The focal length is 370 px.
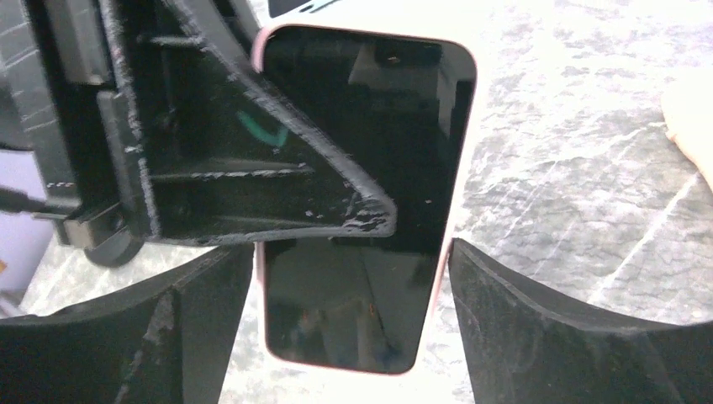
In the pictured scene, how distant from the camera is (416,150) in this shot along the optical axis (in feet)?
0.410

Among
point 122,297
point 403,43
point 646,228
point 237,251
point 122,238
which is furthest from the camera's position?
point 122,238

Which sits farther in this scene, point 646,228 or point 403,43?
point 646,228

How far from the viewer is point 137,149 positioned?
0.103 metres

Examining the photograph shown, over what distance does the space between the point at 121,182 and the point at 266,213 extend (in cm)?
4.4

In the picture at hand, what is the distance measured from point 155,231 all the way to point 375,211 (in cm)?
7.1

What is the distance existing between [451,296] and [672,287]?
14.8 centimetres

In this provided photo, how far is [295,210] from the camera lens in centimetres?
12.5

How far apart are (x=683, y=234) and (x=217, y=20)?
0.310m

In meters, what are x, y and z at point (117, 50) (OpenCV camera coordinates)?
(-0.063, -0.039, 0.093)

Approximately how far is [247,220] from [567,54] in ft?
1.047

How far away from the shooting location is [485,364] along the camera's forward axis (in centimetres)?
10.3

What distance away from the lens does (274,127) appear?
0.114 meters

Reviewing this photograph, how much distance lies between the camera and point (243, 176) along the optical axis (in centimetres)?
11.9

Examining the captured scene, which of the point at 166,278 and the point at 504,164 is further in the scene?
the point at 504,164

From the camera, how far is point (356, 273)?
147 millimetres

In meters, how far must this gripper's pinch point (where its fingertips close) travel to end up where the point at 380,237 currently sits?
0.016

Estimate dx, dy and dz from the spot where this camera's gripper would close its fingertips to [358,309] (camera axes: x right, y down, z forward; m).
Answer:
(0.004, 0.027, 0.005)

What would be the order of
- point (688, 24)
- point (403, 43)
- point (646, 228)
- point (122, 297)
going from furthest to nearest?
1. point (688, 24)
2. point (646, 228)
3. point (403, 43)
4. point (122, 297)

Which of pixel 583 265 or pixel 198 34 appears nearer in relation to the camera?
pixel 198 34

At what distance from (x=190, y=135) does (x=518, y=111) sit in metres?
0.284

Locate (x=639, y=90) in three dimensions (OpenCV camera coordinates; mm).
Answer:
(219, -87, 286)

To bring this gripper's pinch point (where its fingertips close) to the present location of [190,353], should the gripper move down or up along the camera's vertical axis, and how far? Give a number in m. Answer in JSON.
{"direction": "down", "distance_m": 0.022}

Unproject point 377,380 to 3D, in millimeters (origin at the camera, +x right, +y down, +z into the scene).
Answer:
(7, 82, 166)

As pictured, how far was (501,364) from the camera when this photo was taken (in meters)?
0.091

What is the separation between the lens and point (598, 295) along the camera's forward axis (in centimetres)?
25.8

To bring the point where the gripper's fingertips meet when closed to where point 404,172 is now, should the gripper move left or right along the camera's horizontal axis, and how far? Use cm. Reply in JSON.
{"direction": "right", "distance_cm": 2.0}
